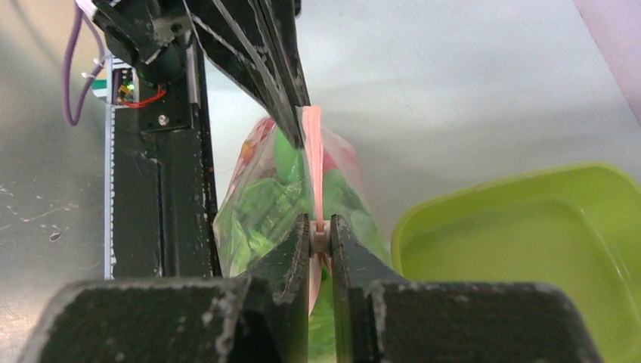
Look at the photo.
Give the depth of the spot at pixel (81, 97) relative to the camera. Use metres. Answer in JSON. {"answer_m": 0.452}
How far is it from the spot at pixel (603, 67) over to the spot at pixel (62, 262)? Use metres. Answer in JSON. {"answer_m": 0.905}
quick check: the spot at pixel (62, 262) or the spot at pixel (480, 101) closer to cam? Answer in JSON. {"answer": "spot at pixel (62, 262)"}
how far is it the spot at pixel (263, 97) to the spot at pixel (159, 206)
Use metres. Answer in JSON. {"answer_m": 0.336}
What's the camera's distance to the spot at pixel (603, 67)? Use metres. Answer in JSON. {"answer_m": 0.583}
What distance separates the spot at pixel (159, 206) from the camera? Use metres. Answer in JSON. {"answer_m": 0.430}
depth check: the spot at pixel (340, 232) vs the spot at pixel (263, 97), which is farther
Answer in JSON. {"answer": "spot at pixel (263, 97)"}
